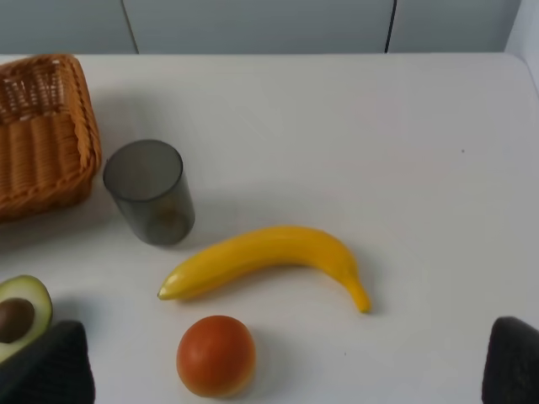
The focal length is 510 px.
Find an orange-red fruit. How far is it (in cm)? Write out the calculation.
Pixel: (216, 359)
Edge pixels: (177, 356), (255, 356)
Apparent size = 255 - 177 = 78 px
Real size ≈ 6.4 cm
Distance from the camera = focal length × real size / apparent size = 510 × 6.4 / 78 = 41.8 cm
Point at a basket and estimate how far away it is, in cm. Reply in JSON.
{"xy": [49, 136], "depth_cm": 58.7}
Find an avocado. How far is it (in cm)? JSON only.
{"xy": [25, 299], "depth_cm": 45.4}
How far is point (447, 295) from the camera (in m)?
0.49
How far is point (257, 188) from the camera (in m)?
0.56
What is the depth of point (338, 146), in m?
0.59
